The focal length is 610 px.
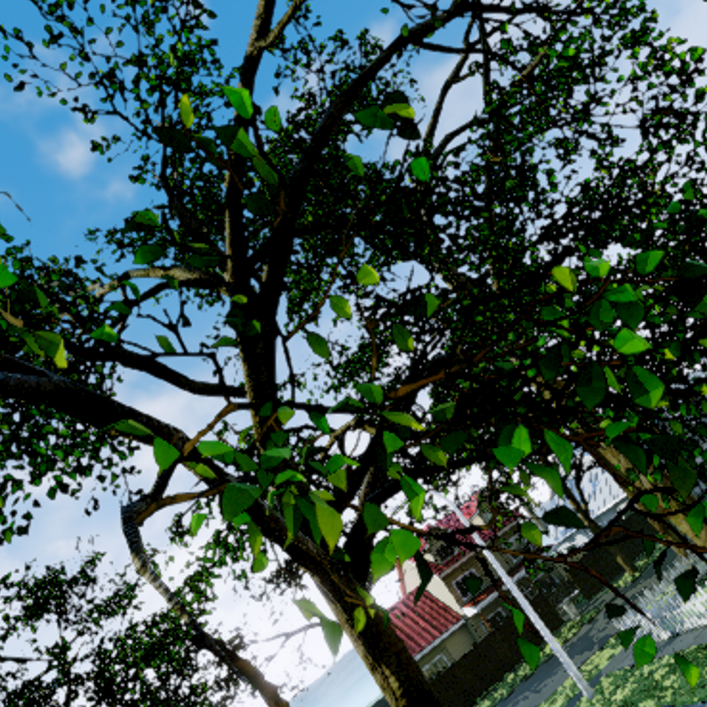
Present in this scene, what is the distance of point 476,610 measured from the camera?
42.2 metres

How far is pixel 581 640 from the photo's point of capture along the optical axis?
31.8 meters

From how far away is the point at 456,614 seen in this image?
4416 centimetres

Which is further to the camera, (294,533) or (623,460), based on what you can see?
(623,460)

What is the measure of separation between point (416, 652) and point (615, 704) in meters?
24.7

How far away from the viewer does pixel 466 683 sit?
3660cm

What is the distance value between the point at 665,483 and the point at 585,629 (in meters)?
16.5

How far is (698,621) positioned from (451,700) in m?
20.0

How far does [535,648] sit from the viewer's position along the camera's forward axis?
213cm

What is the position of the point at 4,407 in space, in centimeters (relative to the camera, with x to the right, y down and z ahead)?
(-346, 51, 603)

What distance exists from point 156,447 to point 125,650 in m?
15.7

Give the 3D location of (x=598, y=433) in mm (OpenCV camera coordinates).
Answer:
(633, 200, 1638)

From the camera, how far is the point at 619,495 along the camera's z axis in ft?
170

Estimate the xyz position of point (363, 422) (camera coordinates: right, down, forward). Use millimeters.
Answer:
(99, 793, 7465)

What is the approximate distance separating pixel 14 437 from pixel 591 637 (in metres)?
31.6

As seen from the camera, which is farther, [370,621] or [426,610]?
[426,610]

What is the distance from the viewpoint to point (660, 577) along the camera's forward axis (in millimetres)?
2028

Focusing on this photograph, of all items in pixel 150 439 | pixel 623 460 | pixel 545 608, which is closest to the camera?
pixel 150 439

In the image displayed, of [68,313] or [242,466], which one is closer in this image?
[242,466]

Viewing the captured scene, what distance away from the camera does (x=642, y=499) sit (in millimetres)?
2119

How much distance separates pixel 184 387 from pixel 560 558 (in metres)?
5.30

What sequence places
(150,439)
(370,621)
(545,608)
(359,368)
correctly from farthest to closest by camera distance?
(545,608)
(359,368)
(370,621)
(150,439)

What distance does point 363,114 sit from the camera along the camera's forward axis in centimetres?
154
